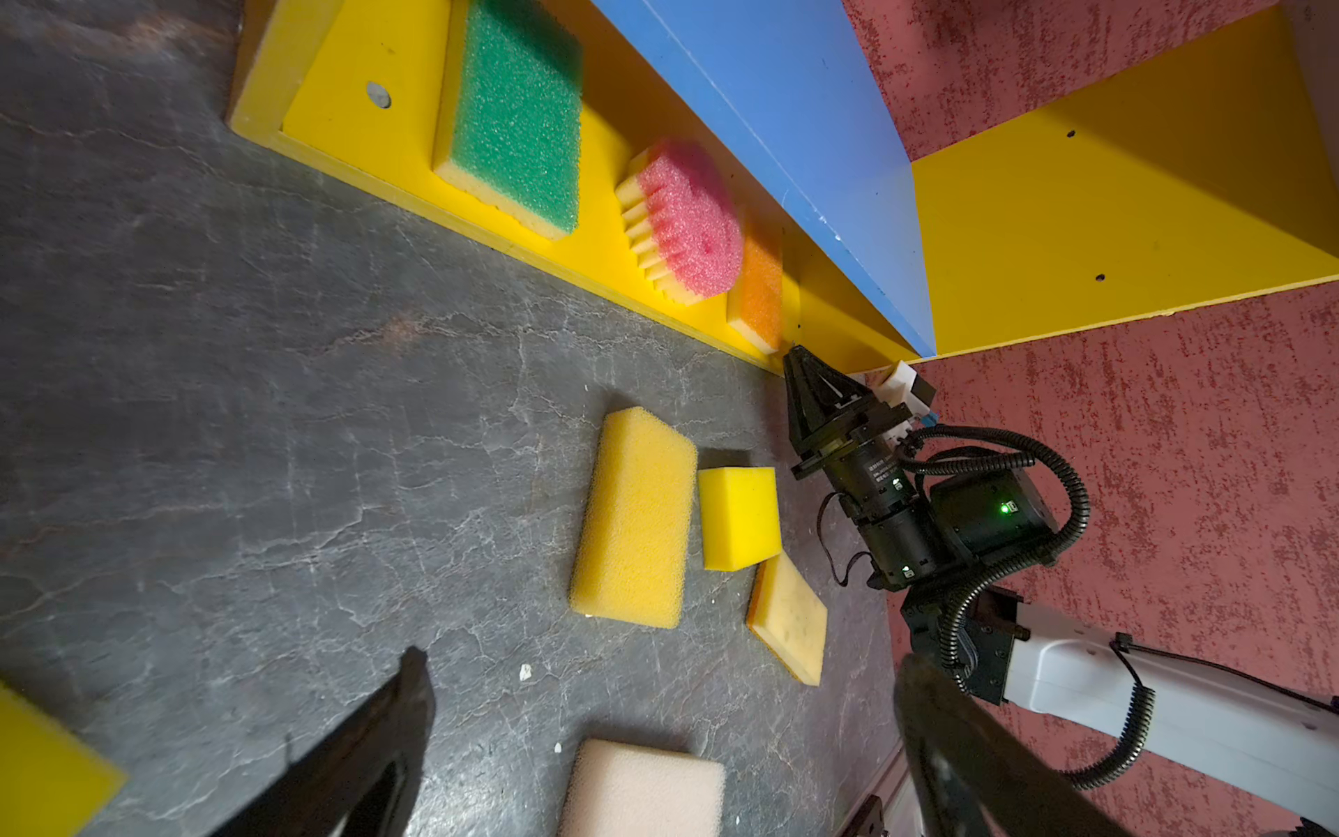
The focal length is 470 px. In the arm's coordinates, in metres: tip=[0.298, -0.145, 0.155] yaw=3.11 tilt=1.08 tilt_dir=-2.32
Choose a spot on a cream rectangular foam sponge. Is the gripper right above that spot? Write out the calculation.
Cream rectangular foam sponge: pixel (639, 792)
Spot straight below the gripper: (364, 624)
Gap right in the image ≈ 0.134 m
Gap up in the image ≈ -0.088 m
Image right, in the arm's axes = (cos(yaw), sin(yaw)) = (cos(3.11), sin(3.11)) = (-1.000, 0.032)
Image up, in the arm's axes = (-sin(yaw), cos(yaw)) = (-0.032, -1.000)
Move = gap right × image right + gap up × image up = 0.134 × (-1.000, 0.032) + (-0.088) × (-0.032, -1.000) = (-0.131, 0.092) m
Target = tip + move = (0.298, -0.145) + (-0.131, 0.092) = (0.167, -0.053) m
Distance to move = √((-0.131)² + 0.092²) = 0.160 m
Lined up (within 0.02 m)? 0.160 ≥ 0.02, so no
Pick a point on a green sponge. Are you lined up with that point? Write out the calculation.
Green sponge: pixel (509, 123)
Spot straight below the gripper: (364, 624)
Gap right in the image ≈ 0.019 m
Gap up in the image ≈ 0.213 m
Image right, in the arm's axes = (cos(yaw), sin(yaw)) = (cos(3.11), sin(3.11)) = (-1.000, 0.032)
Image up, in the arm's axes = (-sin(yaw), cos(yaw)) = (-0.032, -1.000)
Move = gap right × image right + gap up × image up = 0.019 × (-1.000, 0.032) + 0.213 × (-0.032, -1.000) = (-0.026, -0.212) m
Target = tip + move = (0.298, -0.145) + (-0.026, -0.212) = (0.272, -0.357) m
Distance to move = √((-0.026)² + (-0.212)²) = 0.214 m
Lined up (within 0.02 m)? 0.214 ≥ 0.02, so no
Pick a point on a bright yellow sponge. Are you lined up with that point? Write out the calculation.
Bright yellow sponge: pixel (634, 536)
Spot straight below the gripper: (364, 624)
Gap right in the image ≈ 0.125 m
Gap up in the image ≈ 0.033 m
Image right, in the arm's axes = (cos(yaw), sin(yaw)) = (cos(3.11), sin(3.11)) = (-1.000, 0.032)
Image up, in the arm's axes = (-sin(yaw), cos(yaw)) = (-0.032, -1.000)
Move = gap right × image right + gap up × image up = 0.125 × (-1.000, 0.032) + 0.033 × (-0.032, -1.000) = (-0.126, -0.029) m
Target = tip + move = (0.298, -0.145) + (-0.126, -0.029) = (0.172, -0.174) m
Distance to move = √((-0.126)² + (-0.029)²) = 0.129 m
Lined up (within 0.02 m)? 0.129 ≥ 0.02, so no
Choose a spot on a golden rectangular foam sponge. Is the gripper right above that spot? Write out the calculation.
Golden rectangular foam sponge: pixel (788, 614)
Spot straight below the gripper: (364, 624)
Gap right in the image ≈ 0.328 m
Gap up in the image ≈ -0.026 m (measured in the arm's xy plane; from this camera angle, the point appears above the landing spot)
Image right, in the arm's axes = (cos(yaw), sin(yaw)) = (cos(3.11), sin(3.11)) = (-1.000, 0.032)
Image up, in the arm's axes = (-sin(yaw), cos(yaw)) = (-0.032, -1.000)
Move = gap right × image right + gap up × image up = 0.328 × (-1.000, 0.032) + (-0.026) × (-0.032, -1.000) = (-0.327, 0.036) m
Target = tip + move = (0.298, -0.145) + (-0.327, 0.036) = (-0.029, -0.109) m
Distance to move = √((-0.327)² + 0.036²) = 0.329 m
Lined up (within 0.02 m)? 0.329 ≥ 0.02, so no
